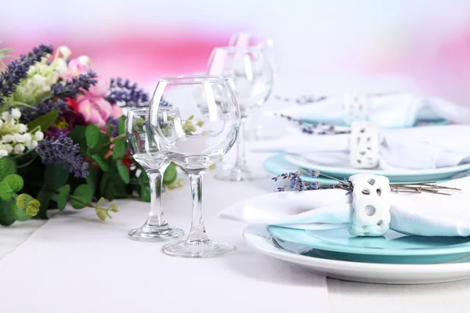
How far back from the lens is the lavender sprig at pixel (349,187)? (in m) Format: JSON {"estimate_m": 0.906}
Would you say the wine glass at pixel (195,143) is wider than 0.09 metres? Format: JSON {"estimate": false}
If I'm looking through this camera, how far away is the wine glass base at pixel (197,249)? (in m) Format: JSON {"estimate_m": 0.954}
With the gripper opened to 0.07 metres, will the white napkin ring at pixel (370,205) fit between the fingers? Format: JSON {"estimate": true}
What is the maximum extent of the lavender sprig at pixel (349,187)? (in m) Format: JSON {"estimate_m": 0.154}
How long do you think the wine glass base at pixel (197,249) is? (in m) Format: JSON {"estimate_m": 0.062}
